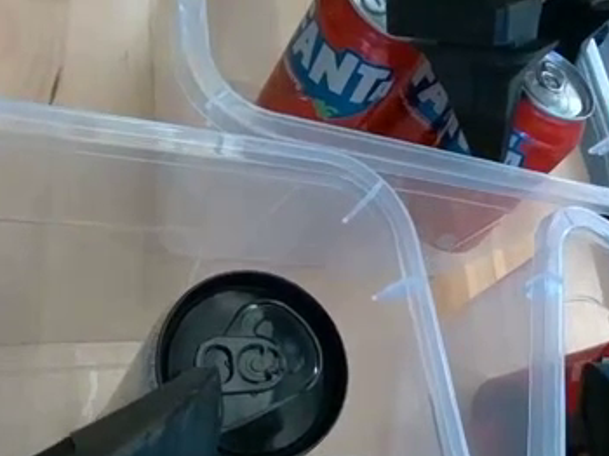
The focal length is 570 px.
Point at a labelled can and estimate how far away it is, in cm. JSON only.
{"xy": [246, 324], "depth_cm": 15.8}
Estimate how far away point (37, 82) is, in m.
0.32
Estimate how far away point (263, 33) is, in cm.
41.9
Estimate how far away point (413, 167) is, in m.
0.23
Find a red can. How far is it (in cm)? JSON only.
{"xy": [343, 67], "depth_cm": 30.7}
